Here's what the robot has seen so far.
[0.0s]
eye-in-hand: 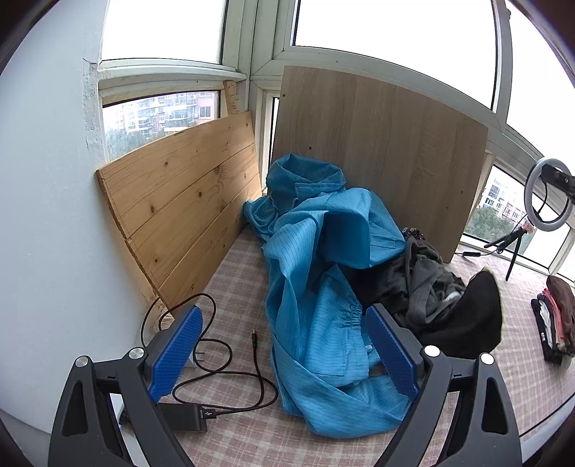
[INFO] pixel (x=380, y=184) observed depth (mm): 471
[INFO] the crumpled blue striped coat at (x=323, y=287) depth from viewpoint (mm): 328
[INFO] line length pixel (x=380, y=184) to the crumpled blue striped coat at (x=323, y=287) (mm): 299
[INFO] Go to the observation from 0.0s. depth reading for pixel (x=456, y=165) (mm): 399
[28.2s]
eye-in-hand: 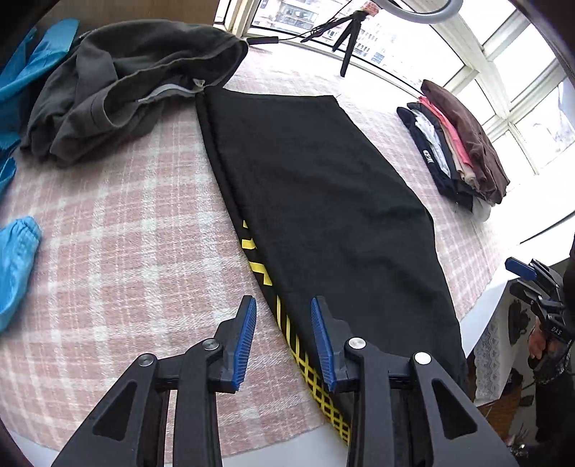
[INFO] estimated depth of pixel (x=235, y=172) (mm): 184
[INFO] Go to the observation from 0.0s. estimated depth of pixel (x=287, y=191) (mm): 461
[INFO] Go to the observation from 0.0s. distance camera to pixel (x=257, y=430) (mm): 210
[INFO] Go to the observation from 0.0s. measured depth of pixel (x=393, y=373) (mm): 71
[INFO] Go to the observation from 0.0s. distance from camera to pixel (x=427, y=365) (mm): 59
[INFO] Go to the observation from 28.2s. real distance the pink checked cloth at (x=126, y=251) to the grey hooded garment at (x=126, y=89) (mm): 154
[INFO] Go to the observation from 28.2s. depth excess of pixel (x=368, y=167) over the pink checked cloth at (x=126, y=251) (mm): 117
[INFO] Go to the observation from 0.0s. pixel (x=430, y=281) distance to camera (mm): 292
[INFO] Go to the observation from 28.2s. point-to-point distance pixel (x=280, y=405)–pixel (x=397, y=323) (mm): 134
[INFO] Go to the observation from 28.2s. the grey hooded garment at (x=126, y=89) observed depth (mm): 130
